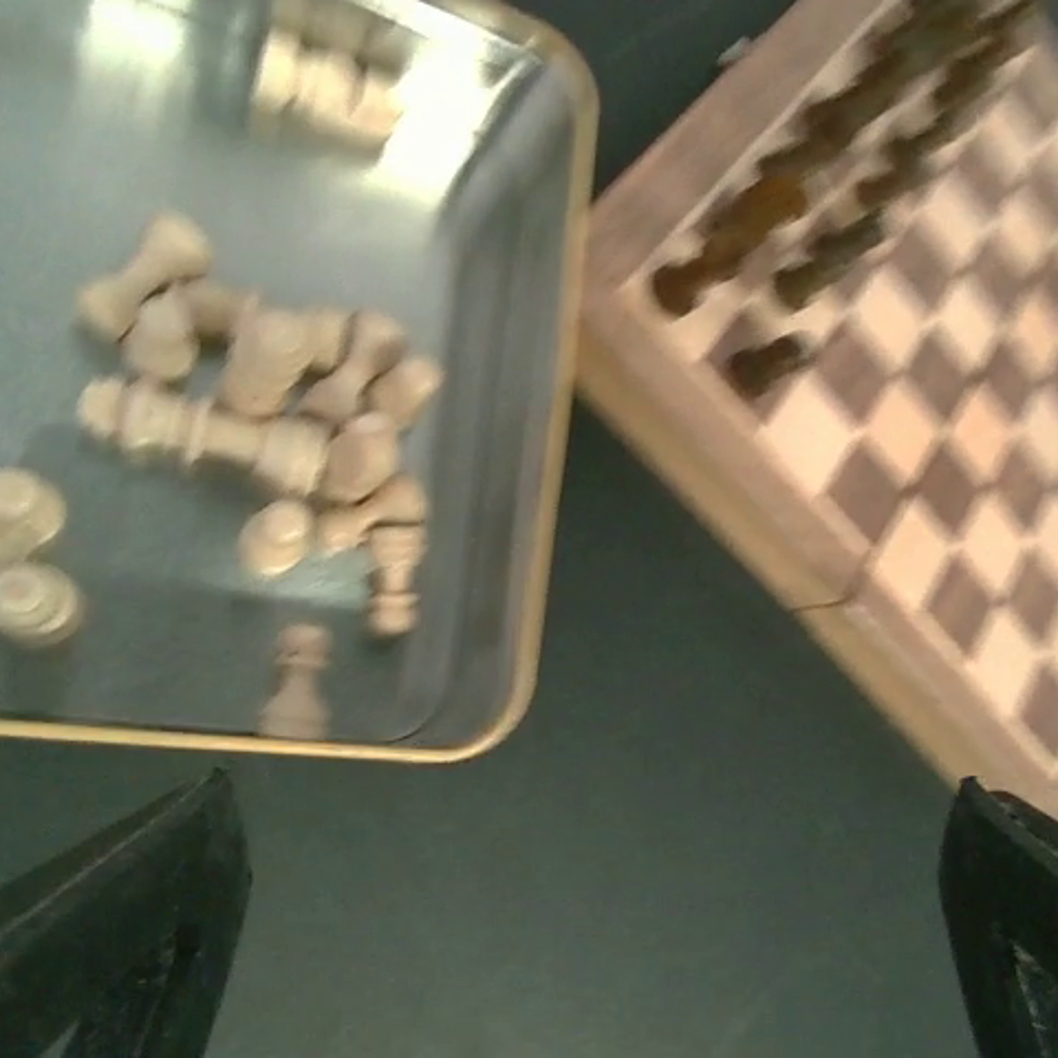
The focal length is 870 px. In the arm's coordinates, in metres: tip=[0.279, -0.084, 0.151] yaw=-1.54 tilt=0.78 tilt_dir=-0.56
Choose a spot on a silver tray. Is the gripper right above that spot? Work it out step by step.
Silver tray: pixel (47, 122)
Spot straight below the gripper: (384, 769)
Offset right in the image ≈ -0.077 m
Offset up in the image ≈ 0.152 m
Image right, in the arm's axes = (cos(yaw), sin(yaw)) = (cos(-1.54), sin(-1.54)) = (0.031, -1.000)
Image up, in the arm's axes = (-sin(yaw), cos(yaw)) = (1.000, 0.031)
Move = offset right * image right + offset up * image up = -0.077 * (0.031, -1.000) + 0.152 * (1.000, 0.031) = (0.150, 0.082) m
New position = tip + move = (0.279, -0.084) + (0.150, 0.082) = (0.429, -0.002) m
Distance to move = sqrt(0.150^2 + 0.082^2) = 0.171 m
Lined up (within 0.02 m)? 0.171 >= 0.02, so no
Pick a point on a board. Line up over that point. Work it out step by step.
Board: pixel (973, 494)
Spot straight below the gripper: (384, 769)
Offset right in the image ≈ 0.222 m
Offset up in the image ≈ 0.087 m
Image right, in the arm's axes = (cos(yaw), sin(yaw)) = (cos(-1.54), sin(-1.54)) = (0.031, -1.000)
Image up, in the arm's axes = (-sin(yaw), cos(yaw)) = (1.000, 0.031)
Move = offset right * image right + offset up * image up = 0.222 * (0.031, -1.000) + 0.087 * (1.000, 0.031) = (0.094, -0.219) m
New position = tip + move = (0.279, -0.084) + (0.094, -0.219) = (0.373, -0.303) m
Distance to move = sqrt(0.094^2 + (-0.219)^2) = 0.238 m
Lined up before the move (within 0.02 m)? 0.238 >= 0.02, so no
